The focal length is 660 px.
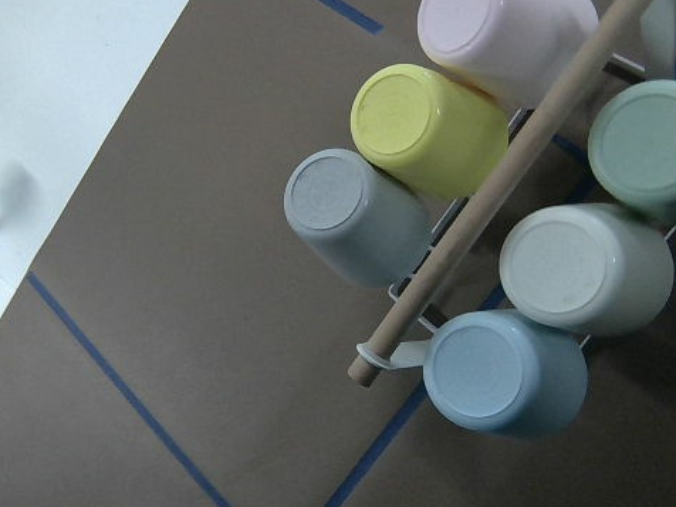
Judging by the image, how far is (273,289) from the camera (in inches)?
22.13

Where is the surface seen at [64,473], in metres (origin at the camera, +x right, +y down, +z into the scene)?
(-0.272, 0.219, 0.648)

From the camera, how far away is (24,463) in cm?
67.4

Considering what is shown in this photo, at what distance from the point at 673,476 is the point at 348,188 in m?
0.279

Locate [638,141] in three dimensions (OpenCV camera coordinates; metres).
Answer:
(0.137, -0.051, 0.306)

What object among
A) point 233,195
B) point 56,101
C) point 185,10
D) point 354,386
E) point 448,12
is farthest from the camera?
point 56,101

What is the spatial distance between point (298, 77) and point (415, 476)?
339 mm

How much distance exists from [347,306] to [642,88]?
11.32 inches

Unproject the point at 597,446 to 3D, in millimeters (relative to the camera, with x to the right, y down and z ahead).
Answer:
(172, 128, 447)

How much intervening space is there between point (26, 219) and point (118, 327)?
31.5 centimetres

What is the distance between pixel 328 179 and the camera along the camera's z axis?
373mm

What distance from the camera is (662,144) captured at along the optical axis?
0.985 ft

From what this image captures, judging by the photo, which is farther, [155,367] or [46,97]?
[46,97]

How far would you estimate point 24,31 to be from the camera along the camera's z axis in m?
0.881

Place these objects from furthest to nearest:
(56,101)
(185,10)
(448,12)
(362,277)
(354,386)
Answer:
(56,101)
(185,10)
(354,386)
(362,277)
(448,12)

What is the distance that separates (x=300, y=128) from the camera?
564 millimetres

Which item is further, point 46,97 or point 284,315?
point 46,97

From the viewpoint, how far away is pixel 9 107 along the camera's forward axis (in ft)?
2.891

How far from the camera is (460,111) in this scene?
0.362 m

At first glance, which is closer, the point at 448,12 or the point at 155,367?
the point at 448,12

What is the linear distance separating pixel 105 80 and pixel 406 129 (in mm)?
581

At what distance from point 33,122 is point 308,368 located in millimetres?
562

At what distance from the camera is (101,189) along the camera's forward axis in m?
0.656
